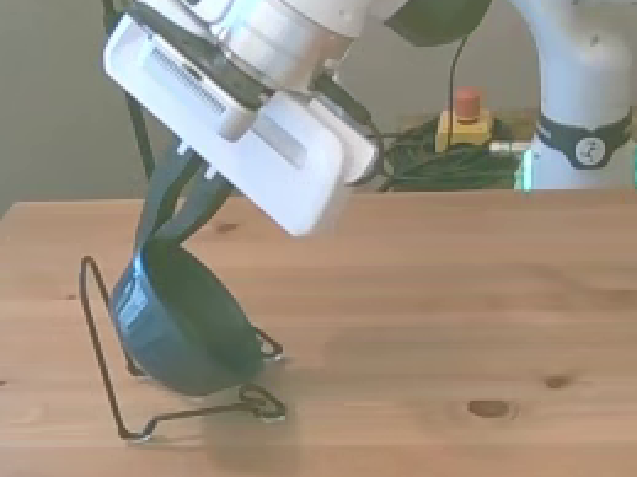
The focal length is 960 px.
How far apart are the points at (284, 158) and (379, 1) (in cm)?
14.4
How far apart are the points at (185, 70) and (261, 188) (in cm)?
9.7
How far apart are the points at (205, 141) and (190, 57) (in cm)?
5.7
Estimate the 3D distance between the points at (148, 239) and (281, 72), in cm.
16.8
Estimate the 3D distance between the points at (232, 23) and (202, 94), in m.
0.064
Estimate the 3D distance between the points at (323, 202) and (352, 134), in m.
0.049
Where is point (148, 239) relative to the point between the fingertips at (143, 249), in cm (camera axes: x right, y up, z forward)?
0.8, 0.7, -1.6
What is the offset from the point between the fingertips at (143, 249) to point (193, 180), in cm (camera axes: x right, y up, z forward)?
4.5, 4.7, -3.5
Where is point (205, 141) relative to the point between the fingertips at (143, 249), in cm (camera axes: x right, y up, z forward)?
5.7, 7.2, -5.1
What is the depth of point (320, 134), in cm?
61.8
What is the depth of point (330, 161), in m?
0.618
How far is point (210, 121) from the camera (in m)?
0.645
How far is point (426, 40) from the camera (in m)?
0.703
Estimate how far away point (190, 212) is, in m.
0.678
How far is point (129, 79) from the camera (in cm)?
66.4
